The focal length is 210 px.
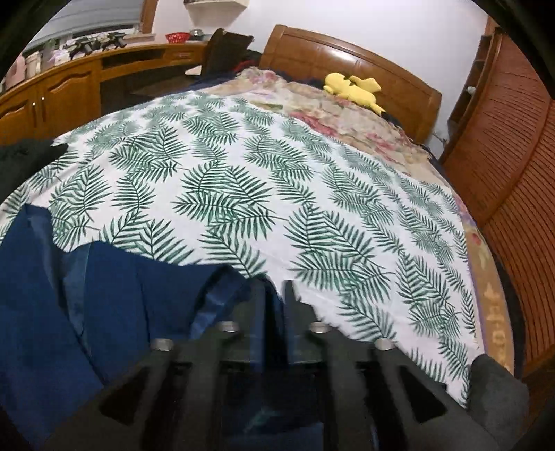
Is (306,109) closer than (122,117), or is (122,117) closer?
(122,117)

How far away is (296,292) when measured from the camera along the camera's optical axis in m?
0.26

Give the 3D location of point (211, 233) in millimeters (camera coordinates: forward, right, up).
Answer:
(287, -84, -5)

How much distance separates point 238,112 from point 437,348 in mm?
748

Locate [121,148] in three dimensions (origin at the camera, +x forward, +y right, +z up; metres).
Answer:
(0.332, -0.307, 0.166)

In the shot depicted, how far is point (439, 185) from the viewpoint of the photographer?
60.1 centimetres

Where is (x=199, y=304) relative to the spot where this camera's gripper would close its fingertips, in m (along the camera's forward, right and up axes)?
(0.073, -0.076, -0.040)

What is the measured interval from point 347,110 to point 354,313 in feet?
4.06

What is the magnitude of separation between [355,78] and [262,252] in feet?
5.03

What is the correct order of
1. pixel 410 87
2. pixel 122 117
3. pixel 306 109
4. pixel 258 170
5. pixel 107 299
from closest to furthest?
pixel 107 299 → pixel 258 170 → pixel 122 117 → pixel 306 109 → pixel 410 87

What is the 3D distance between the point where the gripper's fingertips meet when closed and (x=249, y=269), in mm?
139

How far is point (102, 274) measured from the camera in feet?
0.60

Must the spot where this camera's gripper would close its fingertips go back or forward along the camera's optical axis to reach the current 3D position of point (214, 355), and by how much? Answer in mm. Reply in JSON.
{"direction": "back", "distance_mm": 68}

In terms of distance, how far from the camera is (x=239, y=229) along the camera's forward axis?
30.5 centimetres

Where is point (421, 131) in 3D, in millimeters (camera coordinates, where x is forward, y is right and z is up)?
(1254, 1185, 784)

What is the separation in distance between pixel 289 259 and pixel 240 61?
1524mm

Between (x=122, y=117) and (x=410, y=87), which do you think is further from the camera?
(x=410, y=87)

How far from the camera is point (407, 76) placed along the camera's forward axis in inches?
42.06

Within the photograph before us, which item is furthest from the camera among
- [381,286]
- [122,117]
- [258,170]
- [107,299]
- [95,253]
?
[122,117]

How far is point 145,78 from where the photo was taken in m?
0.96

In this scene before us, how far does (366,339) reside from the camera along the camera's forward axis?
0.737 ft

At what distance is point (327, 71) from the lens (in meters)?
1.24

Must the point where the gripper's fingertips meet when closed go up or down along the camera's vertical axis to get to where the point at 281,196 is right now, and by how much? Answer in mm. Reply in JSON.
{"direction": "up", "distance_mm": 97}

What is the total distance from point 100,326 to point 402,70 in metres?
1.99

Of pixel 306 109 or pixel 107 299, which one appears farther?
pixel 306 109

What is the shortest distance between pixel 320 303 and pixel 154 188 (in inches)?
12.25

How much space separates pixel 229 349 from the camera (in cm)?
6.8
